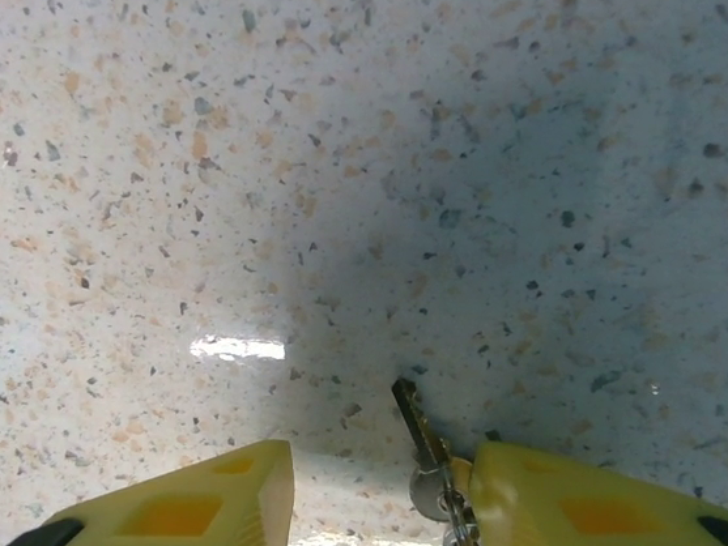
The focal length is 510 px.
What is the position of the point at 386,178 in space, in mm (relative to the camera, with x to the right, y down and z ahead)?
(4, -15, 82)

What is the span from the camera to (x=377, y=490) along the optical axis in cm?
9.9

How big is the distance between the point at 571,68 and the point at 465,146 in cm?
1.8

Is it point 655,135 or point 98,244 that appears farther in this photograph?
point 98,244

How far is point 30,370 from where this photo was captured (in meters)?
0.114

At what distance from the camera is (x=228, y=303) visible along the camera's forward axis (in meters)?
0.096

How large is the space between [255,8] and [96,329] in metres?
0.070

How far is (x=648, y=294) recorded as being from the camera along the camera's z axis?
0.077 m

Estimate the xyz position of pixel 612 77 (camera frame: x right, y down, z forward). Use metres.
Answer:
(0.035, -0.027, 0.071)

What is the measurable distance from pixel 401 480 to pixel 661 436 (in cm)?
4.6

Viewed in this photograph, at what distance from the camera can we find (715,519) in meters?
0.061

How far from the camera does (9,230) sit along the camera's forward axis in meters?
0.104

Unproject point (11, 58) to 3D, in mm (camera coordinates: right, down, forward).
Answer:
(-64, -39, 93)

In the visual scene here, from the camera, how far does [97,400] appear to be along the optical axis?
0.111 meters

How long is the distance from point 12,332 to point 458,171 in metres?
0.100

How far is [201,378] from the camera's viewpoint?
10.2cm

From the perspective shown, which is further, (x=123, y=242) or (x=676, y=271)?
(x=123, y=242)

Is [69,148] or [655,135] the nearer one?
[655,135]

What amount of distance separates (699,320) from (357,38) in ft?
0.222

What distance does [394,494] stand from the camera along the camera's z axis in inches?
3.88

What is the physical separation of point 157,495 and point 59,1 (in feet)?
0.271
